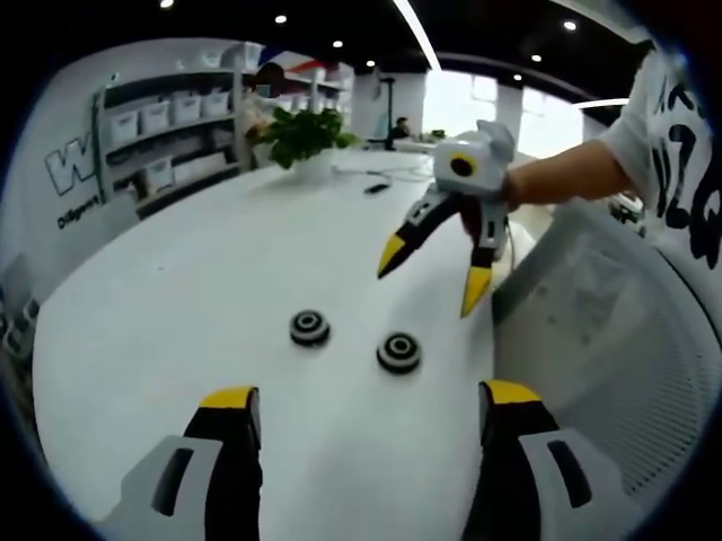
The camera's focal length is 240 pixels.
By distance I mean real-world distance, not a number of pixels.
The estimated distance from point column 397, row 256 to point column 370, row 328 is 0.09 m.
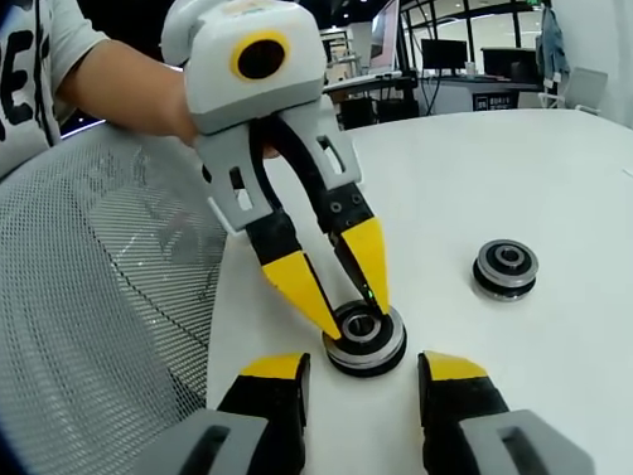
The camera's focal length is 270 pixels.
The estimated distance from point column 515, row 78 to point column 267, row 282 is 2.60 m.
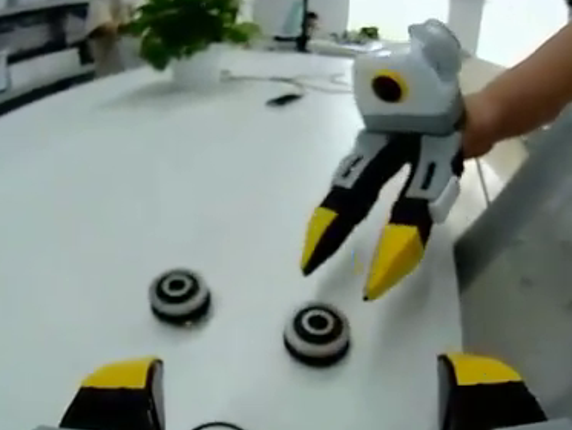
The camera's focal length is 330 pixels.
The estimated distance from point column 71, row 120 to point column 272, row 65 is 0.87 m.
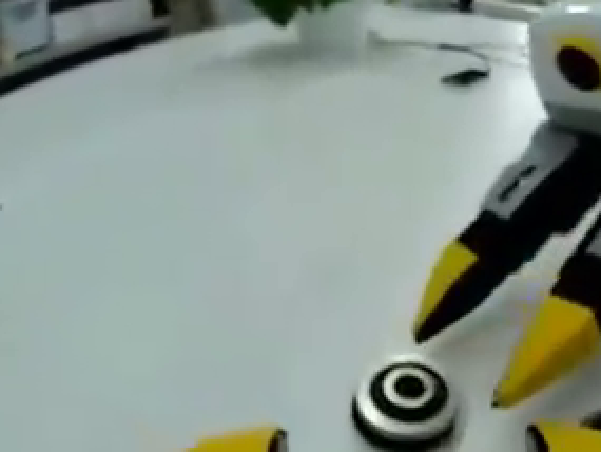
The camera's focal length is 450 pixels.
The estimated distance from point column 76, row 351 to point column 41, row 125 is 0.49 m.
